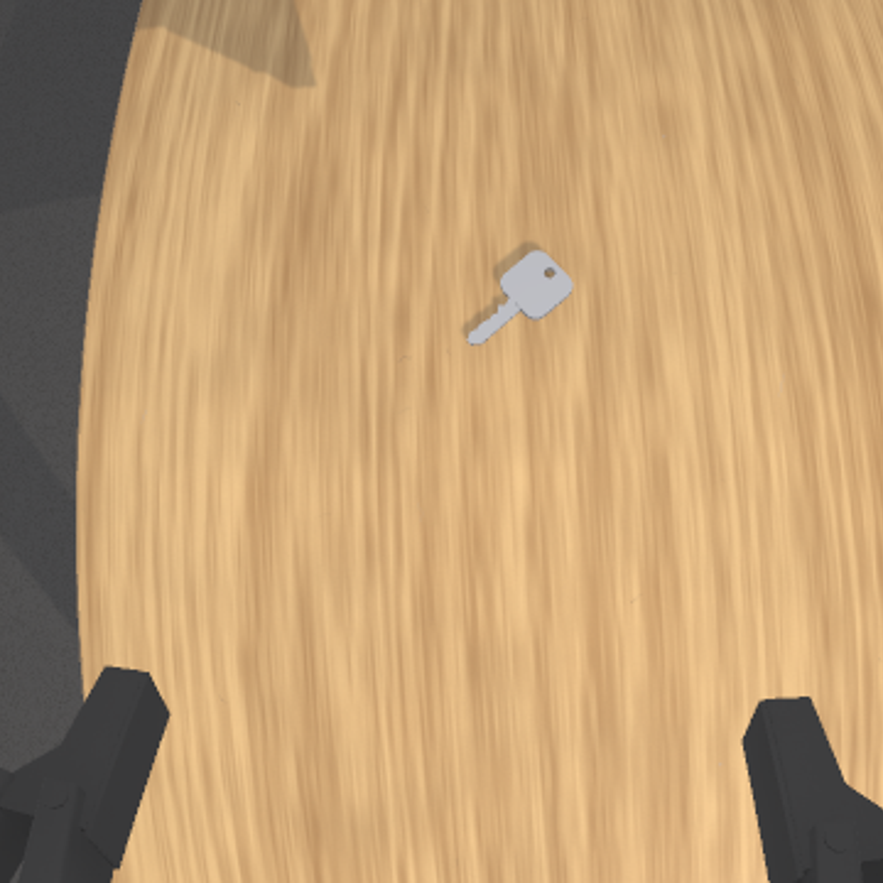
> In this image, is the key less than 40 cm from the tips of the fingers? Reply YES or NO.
YES
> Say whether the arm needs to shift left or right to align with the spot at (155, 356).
left
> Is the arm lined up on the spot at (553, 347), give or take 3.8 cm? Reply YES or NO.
YES
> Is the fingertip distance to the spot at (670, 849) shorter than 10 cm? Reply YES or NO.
NO
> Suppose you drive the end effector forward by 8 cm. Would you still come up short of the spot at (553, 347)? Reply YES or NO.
YES
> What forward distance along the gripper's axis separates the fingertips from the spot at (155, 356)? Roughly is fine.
16 cm
